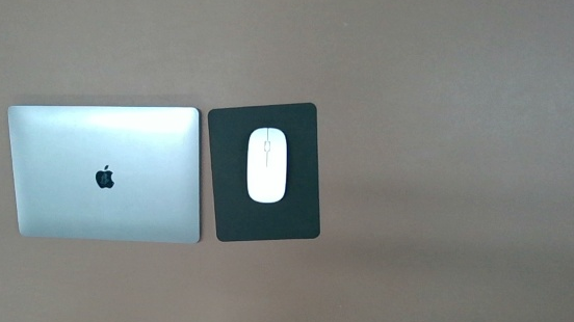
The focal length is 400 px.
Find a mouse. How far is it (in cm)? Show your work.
Position in the image: (267, 143)
Edges: (266, 127), (266, 203)
Size in pixels = 203 - 127 = 76 px
Real size ≈ 11.4 cm
Depth = focal length · real size / size in pixels = 400 · 11.4 / 76 = 60.0 cm
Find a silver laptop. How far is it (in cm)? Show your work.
Position in the image: (106, 172)
Edges: (14, 173), (199, 175)
Size in pixels = √((199 - 14)² + (175 - 173)²) = 185 px
Real size ≈ 30.3 cm
Depth = focal length · real size / size in pixels = 400 · 30.3 / 185 = 65.5 cm
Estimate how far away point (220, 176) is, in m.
0.627
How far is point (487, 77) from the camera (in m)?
0.573
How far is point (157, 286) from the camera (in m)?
0.671
